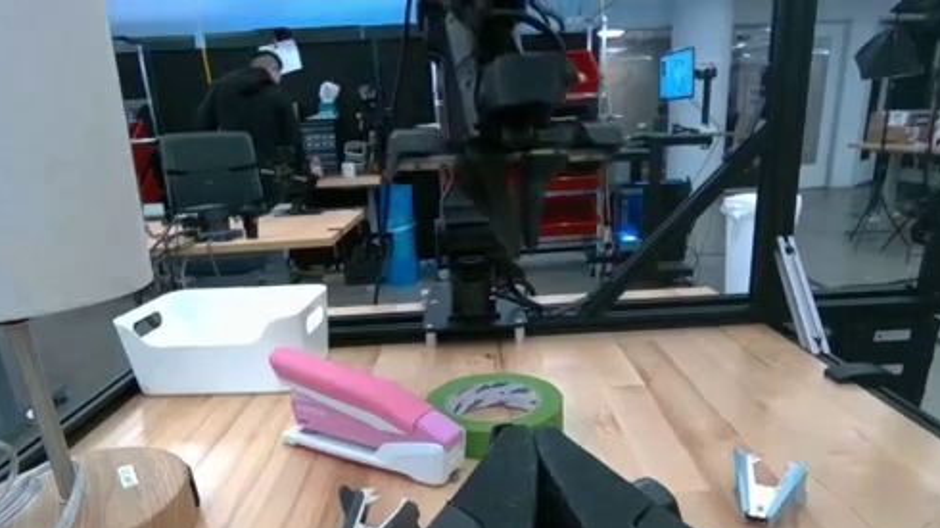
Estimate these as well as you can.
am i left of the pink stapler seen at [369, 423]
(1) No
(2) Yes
1

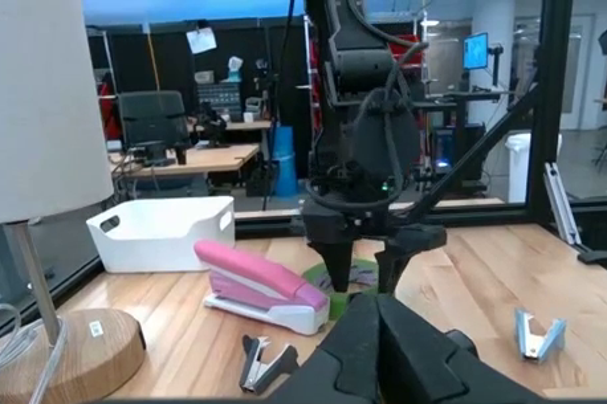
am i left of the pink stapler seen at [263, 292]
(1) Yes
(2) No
2

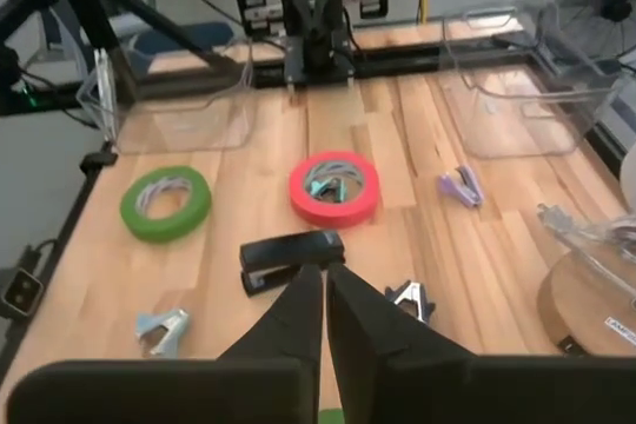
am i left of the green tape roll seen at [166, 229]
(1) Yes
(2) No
2

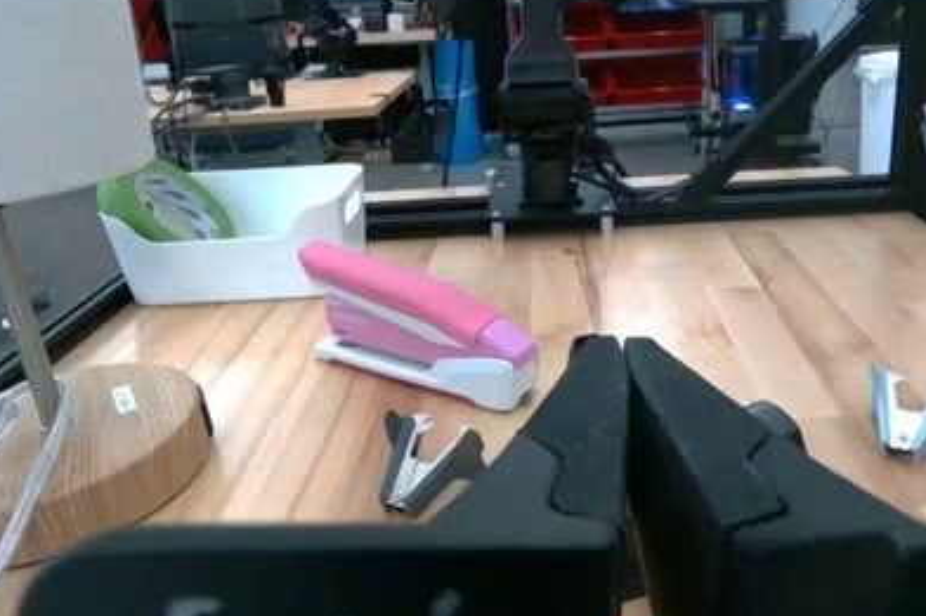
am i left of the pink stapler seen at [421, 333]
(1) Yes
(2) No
2

